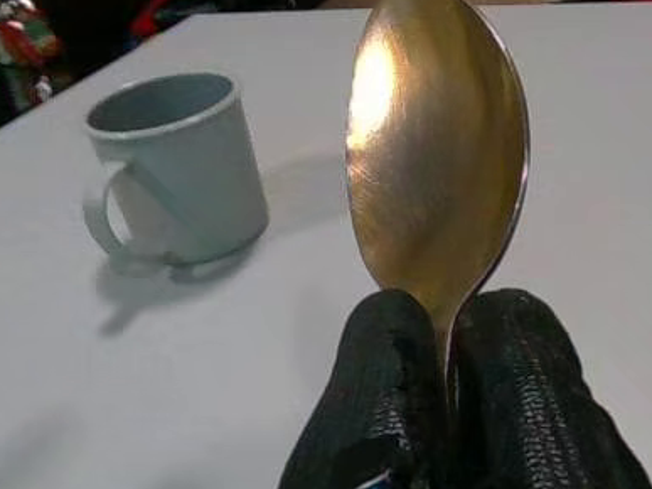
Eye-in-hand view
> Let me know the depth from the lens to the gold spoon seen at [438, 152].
Approx. 11.8 cm
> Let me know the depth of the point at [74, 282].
Approx. 37.6 cm
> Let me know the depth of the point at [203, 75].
Approx. 38.2 cm
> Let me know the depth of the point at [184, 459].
Approx. 26.3 cm
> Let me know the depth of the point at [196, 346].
Approx. 31.5 cm
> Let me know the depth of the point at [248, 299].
Approx. 33.5 cm
